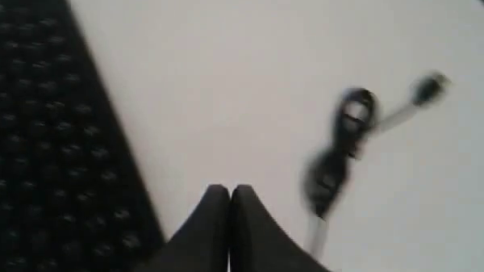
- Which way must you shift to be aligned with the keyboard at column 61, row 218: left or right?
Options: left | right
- left
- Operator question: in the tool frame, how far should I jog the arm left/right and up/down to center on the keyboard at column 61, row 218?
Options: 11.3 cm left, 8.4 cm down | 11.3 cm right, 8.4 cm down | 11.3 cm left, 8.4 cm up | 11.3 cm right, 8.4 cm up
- 11.3 cm left, 8.4 cm down
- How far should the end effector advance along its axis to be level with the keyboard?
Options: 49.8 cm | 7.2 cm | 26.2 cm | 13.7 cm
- 13.7 cm
